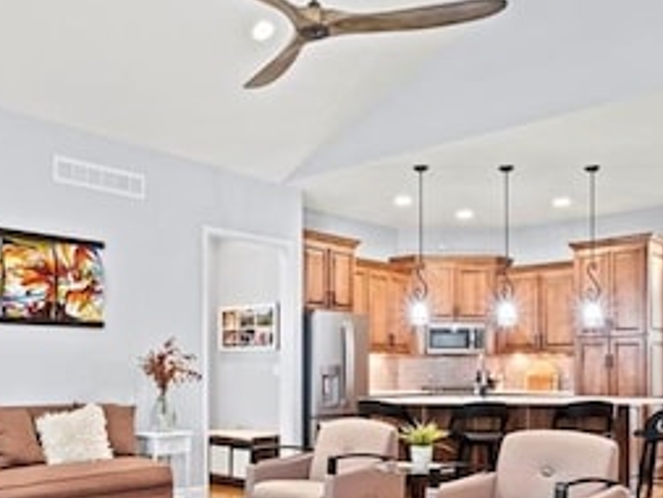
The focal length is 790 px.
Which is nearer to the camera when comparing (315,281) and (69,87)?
(69,87)

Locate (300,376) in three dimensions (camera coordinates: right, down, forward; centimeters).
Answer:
(-31, 126, 760)

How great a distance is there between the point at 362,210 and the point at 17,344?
4630 mm

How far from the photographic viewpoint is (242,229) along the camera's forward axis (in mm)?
7273

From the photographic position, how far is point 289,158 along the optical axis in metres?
7.26

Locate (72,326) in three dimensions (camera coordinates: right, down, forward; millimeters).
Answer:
(-1988, 603, 5916)

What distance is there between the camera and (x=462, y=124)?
6.22 meters

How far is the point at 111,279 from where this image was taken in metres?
6.22

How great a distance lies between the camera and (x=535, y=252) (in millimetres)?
9896

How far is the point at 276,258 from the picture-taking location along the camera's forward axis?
8.18 metres

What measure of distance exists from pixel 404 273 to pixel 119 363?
449 cm

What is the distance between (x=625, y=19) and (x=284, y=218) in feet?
11.4

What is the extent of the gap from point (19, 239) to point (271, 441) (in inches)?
127

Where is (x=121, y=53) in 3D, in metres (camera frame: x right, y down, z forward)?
(-1.42, -1.28, 5.48)

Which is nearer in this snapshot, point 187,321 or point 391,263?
point 187,321

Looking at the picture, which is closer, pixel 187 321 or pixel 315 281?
pixel 187 321

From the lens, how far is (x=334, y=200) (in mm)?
8604

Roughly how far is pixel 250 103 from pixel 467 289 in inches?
171

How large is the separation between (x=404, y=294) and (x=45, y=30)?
570cm

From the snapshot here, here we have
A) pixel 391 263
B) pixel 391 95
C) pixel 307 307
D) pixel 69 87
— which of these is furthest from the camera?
pixel 391 263

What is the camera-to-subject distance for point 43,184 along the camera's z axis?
19.4 feet

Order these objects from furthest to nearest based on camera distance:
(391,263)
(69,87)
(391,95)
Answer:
(391,263)
(391,95)
(69,87)

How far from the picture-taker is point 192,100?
6104 mm
